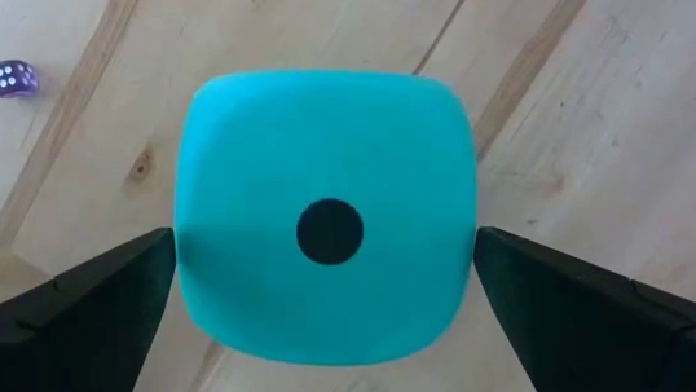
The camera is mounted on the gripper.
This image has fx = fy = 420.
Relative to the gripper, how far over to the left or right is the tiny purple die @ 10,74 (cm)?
Something like 12.6 cm to the left.

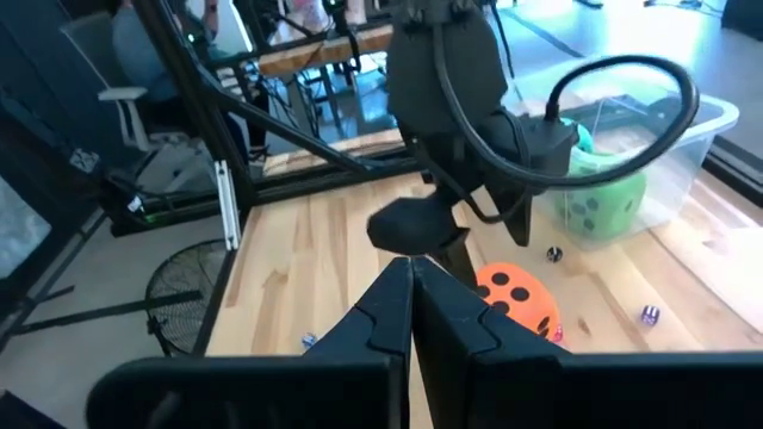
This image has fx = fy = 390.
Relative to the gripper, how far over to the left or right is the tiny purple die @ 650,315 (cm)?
Something like 26.6 cm to the right.

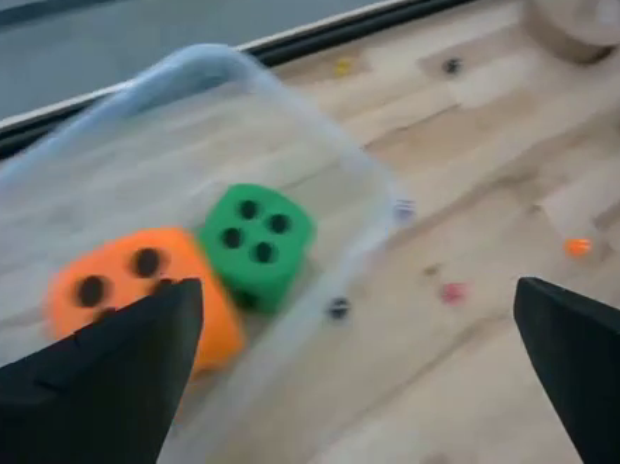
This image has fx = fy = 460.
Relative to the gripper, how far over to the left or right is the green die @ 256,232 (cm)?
Something like 5.9 cm to the left.

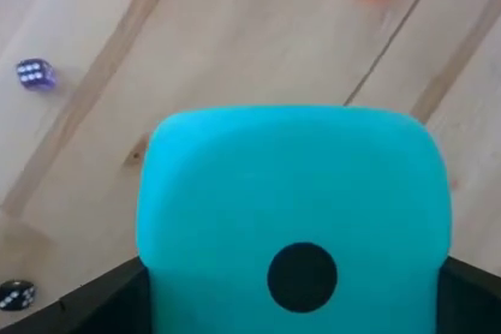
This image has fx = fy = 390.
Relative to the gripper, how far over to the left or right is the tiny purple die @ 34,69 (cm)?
Something like 12.6 cm to the left.

